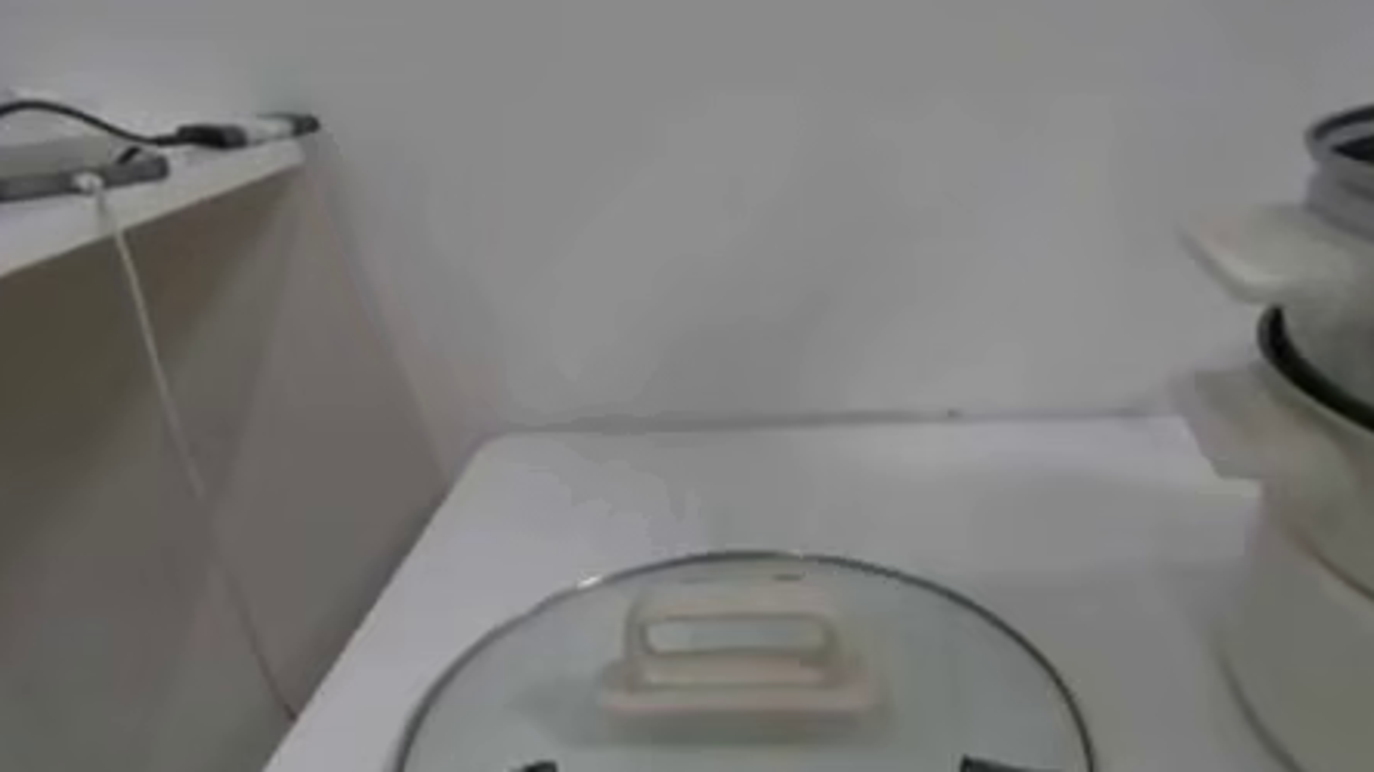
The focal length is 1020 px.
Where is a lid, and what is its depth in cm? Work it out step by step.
Pixel: (758, 699)
Edge pixels: (418, 713), (1076, 713)
Apparent size = 1076 - 418 = 658 px
True size: about 28.4 cm
Depth = focal length * true size / apparent size = 1020 * 28.4 / 658 = 44.0 cm
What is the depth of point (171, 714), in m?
0.89
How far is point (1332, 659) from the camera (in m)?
0.35
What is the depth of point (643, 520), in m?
0.60
